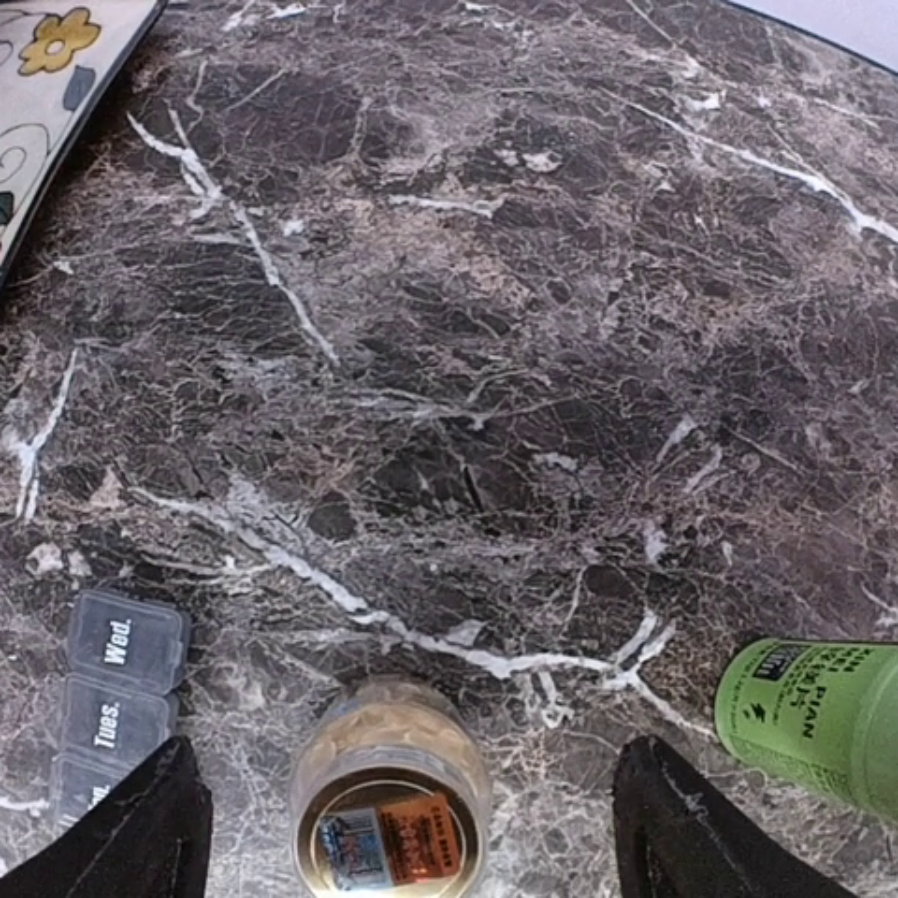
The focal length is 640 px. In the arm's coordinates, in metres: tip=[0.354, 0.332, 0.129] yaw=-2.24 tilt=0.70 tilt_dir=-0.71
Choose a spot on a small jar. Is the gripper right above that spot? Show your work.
Small jar: pixel (388, 781)
Spot straight below the gripper: (409, 739)
Offset right in the image ≈ -0.004 m
Offset up in the image ≈ -0.007 m
Image right, in the arm's axes = (cos(yaw), sin(yaw)) = (cos(-2.24), sin(-2.24)) = (-0.620, -0.784)
Image up, in the arm's axes = (-sin(yaw), cos(yaw)) = (0.784, -0.620)
Move = offset right × image right + offset up × image up = -0.004 × (-0.620, -0.784) + (-0.007) × (0.784, -0.620) = (-0.003, 0.007) m
New position = tip + move = (0.354, 0.332) + (-0.003, 0.007) = (0.351, 0.339) m
Distance to move = √((-0.003)² + 0.007²) = 0.008 m
Lined up (within 0.02 m)? 0.008 < 0.02, so yes
